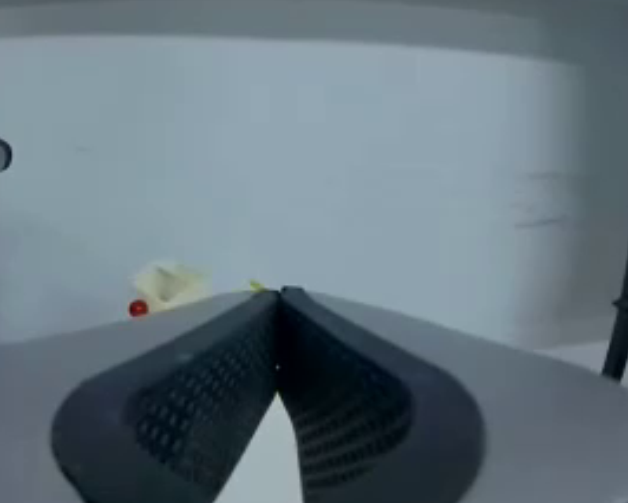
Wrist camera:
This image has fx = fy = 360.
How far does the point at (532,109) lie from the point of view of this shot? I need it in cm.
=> The camera is 70.3 cm from the point at (532,109).
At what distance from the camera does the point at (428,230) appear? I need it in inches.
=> 30.8 in or so.
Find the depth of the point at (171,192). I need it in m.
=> I'd estimate 0.775 m.
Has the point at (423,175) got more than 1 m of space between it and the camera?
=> no
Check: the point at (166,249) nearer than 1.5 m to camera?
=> yes
